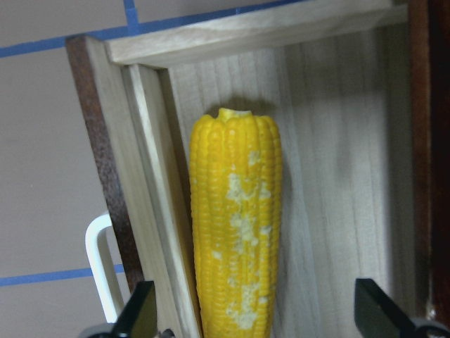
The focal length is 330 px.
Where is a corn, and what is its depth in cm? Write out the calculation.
Location: (235, 232)
Endpoints: (193, 222), (280, 222)
Size in the image = 280 − 193 = 87 px
Real size ≈ 5.5 cm
Distance = focal length × real size / size in the image = 330 × 5.5 / 87 = 20.9 cm
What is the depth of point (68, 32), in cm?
31.9
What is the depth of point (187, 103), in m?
0.231
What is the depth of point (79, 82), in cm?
14.6
